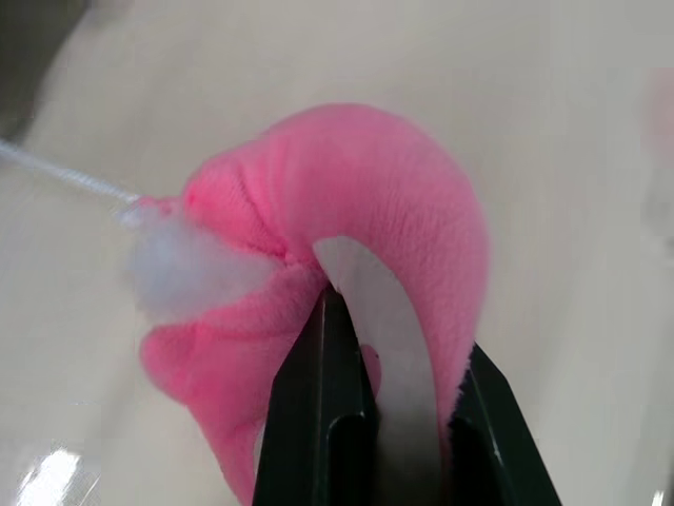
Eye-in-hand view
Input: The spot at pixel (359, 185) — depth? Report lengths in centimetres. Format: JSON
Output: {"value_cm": 7.8}
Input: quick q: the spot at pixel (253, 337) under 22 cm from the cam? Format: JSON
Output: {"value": true}
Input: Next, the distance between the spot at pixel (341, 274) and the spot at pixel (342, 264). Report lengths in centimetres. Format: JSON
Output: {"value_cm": 0.2}
